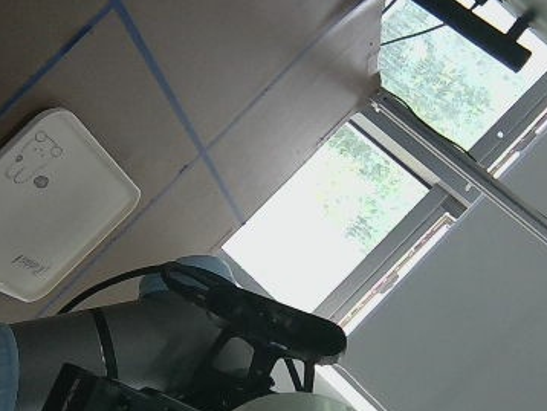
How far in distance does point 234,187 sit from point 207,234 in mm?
120

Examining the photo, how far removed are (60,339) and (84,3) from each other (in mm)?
364

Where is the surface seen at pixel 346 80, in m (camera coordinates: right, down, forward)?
(0.133, -0.229, 1.344)

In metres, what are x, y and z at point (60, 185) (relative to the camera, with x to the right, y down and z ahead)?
(-0.259, -0.024, 0.856)

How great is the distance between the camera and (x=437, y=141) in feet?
4.77

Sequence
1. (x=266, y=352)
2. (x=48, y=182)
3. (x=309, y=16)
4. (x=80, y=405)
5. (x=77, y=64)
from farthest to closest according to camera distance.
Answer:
(x=309, y=16)
(x=48, y=182)
(x=77, y=64)
(x=266, y=352)
(x=80, y=405)

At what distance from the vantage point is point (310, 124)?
1.36 meters

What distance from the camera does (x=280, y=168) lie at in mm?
1404

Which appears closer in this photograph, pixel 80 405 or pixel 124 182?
pixel 80 405

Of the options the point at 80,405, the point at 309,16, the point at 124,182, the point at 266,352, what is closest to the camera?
the point at 80,405

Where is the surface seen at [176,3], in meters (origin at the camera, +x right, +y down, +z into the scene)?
(-0.107, -0.220, 0.798)

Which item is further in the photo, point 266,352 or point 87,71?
point 87,71

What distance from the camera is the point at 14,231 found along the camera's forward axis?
2.776 ft

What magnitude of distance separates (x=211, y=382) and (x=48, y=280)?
0.64 metres

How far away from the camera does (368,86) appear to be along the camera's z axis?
1.46 m

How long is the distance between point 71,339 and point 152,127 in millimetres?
510

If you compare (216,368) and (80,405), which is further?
(216,368)

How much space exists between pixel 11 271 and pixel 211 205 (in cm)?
44.1

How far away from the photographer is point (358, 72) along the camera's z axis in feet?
4.46

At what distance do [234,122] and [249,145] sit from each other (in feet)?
0.35

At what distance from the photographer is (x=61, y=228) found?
0.93 meters

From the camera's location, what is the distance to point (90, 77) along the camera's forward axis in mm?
771

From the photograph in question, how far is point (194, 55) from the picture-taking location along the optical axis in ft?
2.95
